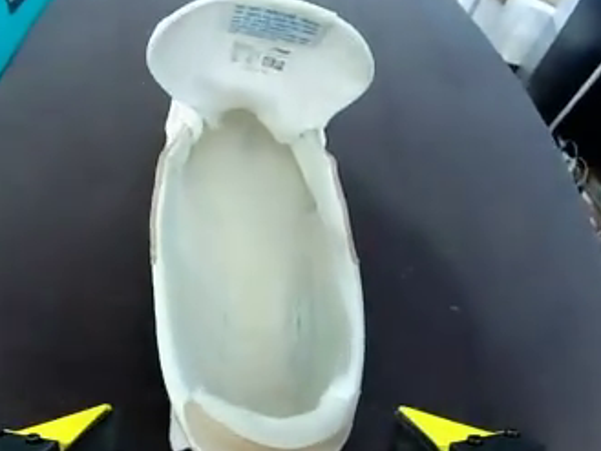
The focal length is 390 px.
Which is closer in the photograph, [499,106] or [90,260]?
[90,260]

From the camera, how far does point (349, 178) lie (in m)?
0.300

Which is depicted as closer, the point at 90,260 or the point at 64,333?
the point at 64,333

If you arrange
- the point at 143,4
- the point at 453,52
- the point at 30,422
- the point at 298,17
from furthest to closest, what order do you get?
the point at 453,52 → the point at 143,4 → the point at 30,422 → the point at 298,17

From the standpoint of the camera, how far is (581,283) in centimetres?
30.2

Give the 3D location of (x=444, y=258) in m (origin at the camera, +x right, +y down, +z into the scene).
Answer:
(0.111, 0.023, 0.280)

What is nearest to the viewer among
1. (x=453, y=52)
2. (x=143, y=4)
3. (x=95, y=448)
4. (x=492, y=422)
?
(x=95, y=448)

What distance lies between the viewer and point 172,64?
0.125 metres

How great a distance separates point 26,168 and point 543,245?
456mm

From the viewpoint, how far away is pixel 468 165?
1.111 feet

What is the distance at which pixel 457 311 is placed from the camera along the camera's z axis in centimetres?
26.1

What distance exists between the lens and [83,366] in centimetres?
19.4

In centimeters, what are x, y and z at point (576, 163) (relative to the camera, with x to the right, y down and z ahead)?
(143.4, -35.9, 161.5)

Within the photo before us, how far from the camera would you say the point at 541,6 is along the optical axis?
1400mm

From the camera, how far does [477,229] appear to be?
0.302m

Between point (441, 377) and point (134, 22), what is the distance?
459 mm

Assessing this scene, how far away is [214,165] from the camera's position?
0.164 meters

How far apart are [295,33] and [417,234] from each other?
0.200m

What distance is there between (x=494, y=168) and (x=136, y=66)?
0.359 m

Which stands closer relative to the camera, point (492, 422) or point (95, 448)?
point (95, 448)

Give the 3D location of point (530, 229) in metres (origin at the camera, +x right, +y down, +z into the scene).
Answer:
(0.217, -0.002, 0.318)

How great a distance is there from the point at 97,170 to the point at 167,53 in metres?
0.181

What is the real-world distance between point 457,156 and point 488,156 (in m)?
0.044
